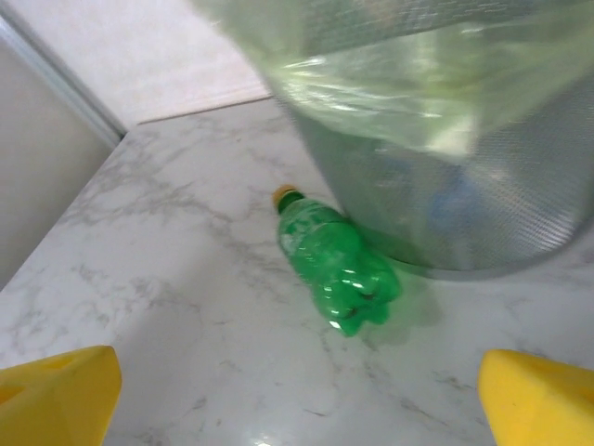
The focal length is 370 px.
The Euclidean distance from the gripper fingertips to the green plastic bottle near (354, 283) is 15.9 centimetres.
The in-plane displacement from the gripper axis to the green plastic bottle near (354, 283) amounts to 3.7 centimetres to the right and 6.7 centimetres down.
